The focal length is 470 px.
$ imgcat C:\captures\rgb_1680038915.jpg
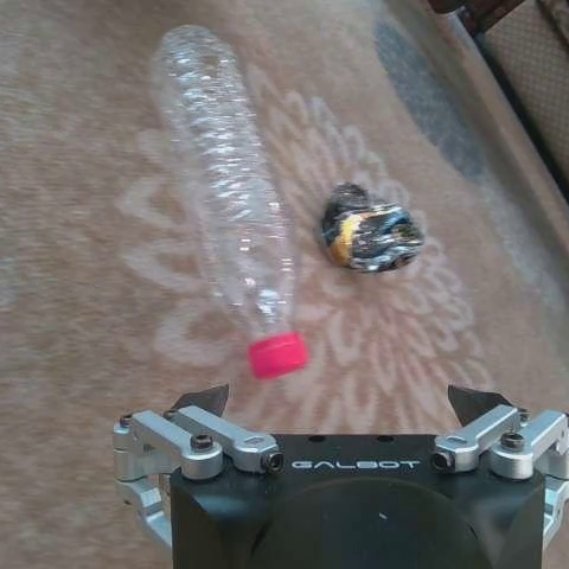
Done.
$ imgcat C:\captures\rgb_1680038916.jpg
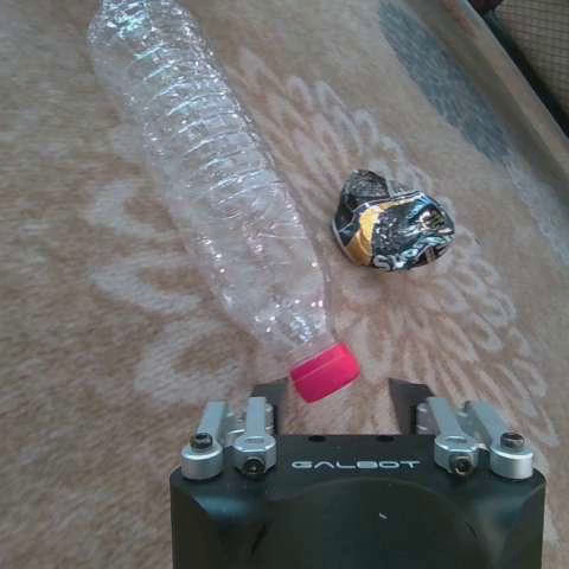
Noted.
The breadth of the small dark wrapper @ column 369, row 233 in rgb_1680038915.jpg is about 8.7 cm.
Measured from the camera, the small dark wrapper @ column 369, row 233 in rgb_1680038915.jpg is 40.0 cm away.
